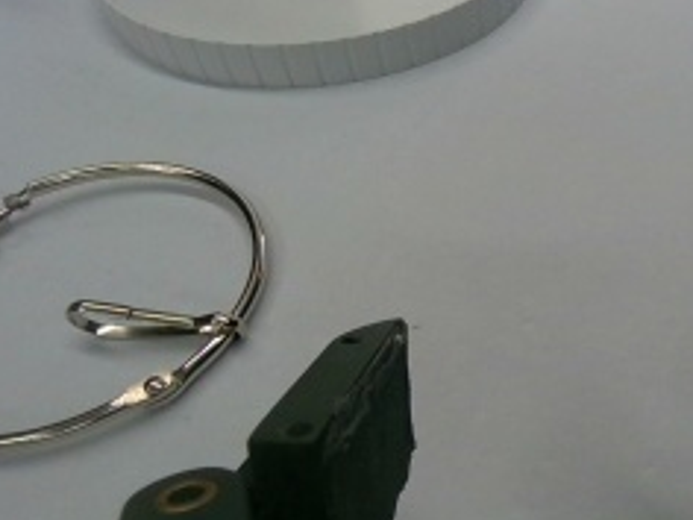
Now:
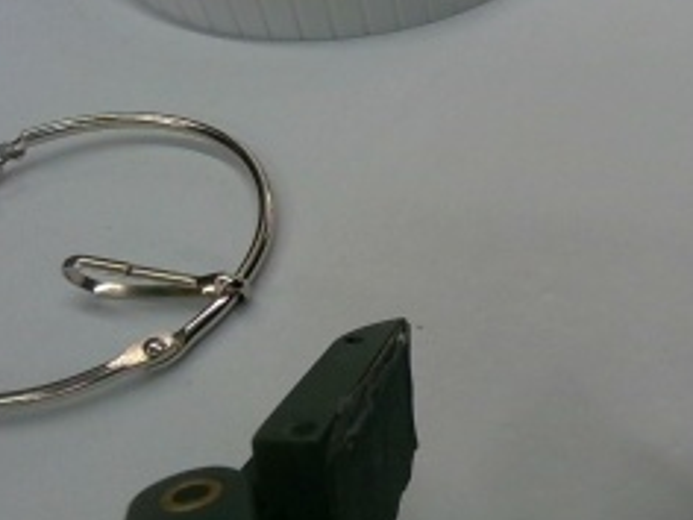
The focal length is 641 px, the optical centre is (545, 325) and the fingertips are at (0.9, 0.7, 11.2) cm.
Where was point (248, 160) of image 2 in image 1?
[242, 204]
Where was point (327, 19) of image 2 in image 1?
[316, 67]
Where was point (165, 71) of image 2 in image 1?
[164, 122]
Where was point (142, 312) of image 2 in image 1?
[143, 353]
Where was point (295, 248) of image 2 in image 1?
[287, 286]
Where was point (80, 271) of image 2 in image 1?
[84, 315]
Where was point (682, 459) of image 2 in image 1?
[667, 477]
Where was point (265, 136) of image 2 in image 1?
[259, 181]
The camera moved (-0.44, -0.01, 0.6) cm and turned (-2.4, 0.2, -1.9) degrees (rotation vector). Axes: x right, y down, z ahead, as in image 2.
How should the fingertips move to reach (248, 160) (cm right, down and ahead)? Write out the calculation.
Match in image 1: (242, 204)
Lens distortion: small
Corrected for the turn = (242, 204) rotated by (2.4, -0.2, 1.9) degrees = (241, 166)
Disparity in x = 241 - 248 = -7 px, too small to triangulate
Depth ≈ 16.7 cm
Right of the camera = (x - centre x) · depth / focal length = (248 - 545) · 16.7 / 641 = -7.7 cm
Down from the camera = (y - centre y) · depth / focal length = (160 - 325) · 16.7 / 641 = -4.3 cm
Offset = (right, down, depth) - fingertips = (-7.7, -4.3, 16.7) - (0.9, 0.7, 11.2) = (-8.6, -5.0, 5.5) cm
Would the fingertips close on that exact spot? no
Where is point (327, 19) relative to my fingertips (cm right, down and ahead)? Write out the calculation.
Match in image 1: (316, 67)
Lens distortion: small
Corrected for the turn = (316, 67) rotated by (2.4, -0.2, 1.9) degrees = (319, 27)
Disparity in x = 319 - 327 = -8 px, too small to triangulate
Depth ≈ 19.8 cm
Right of the camera ≈ -6.8 cm
Down from the camera ≈ -9.6 cm
Offset = (right, down, depth) - fingertips = (-6.8, -9.6, 19.8) - (0.9, 0.7, 11.2) = (-7.7, -10.3, 8.6) cm
Would the fingertips close on that exact spot? no
